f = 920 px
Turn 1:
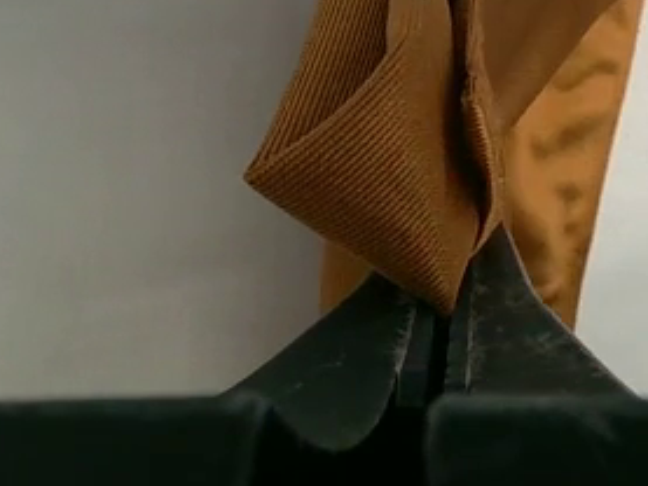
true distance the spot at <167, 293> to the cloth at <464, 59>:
15 centimetres.
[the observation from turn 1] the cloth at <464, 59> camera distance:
14 centimetres.
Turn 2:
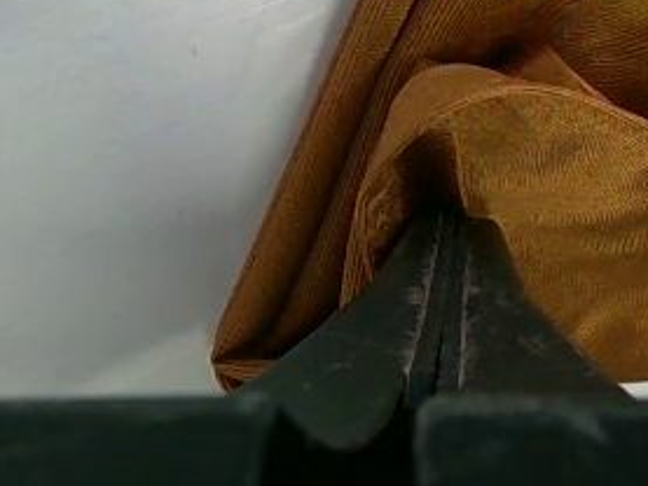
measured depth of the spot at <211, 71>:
12 centimetres.
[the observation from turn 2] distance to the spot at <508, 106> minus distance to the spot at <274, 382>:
5 centimetres.
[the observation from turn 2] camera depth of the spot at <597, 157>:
15 centimetres.
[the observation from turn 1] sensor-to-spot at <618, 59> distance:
28 centimetres.
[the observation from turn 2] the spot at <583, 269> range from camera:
17 centimetres.
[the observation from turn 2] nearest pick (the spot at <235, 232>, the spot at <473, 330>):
The spot at <473, 330>.
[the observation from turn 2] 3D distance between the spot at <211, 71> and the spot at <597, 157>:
7 centimetres.
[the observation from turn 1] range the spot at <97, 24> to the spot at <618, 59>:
16 centimetres.
